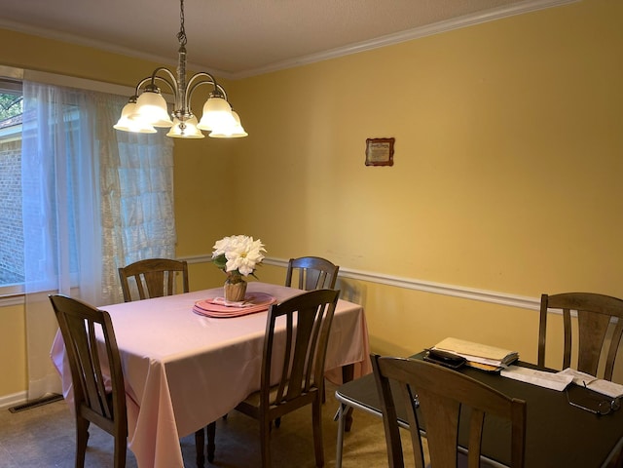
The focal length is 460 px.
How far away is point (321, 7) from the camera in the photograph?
2.50m

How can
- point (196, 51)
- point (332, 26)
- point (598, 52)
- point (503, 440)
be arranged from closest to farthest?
point (503, 440), point (598, 52), point (332, 26), point (196, 51)

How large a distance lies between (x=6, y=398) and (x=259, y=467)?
5.88 ft

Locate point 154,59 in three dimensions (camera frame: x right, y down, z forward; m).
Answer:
(-1.17, -1.30, 3.46)

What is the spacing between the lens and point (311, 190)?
3559 mm

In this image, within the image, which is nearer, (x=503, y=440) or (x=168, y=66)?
(x=503, y=440)

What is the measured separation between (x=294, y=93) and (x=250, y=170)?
780mm

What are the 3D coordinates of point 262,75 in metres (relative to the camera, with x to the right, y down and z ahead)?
(-0.41, -1.31, 3.83)

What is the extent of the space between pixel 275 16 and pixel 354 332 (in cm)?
184

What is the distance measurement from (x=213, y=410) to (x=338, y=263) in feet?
5.53

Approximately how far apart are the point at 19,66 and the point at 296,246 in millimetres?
2179

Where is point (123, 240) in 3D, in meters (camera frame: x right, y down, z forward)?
(-1.35, 0.05, 3.33)

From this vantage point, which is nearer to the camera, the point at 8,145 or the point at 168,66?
the point at 8,145

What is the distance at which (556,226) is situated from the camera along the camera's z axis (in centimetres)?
241

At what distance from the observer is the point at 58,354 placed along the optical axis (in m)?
2.22

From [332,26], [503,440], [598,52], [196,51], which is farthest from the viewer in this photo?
[196,51]

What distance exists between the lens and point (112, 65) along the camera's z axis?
3.24 metres

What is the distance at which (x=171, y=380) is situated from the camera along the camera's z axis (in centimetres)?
174

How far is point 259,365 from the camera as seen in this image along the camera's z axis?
2062 millimetres

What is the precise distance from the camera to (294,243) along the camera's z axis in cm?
371

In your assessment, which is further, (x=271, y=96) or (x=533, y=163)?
(x=271, y=96)

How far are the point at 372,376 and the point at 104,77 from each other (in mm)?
2752

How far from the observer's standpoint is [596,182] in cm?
228
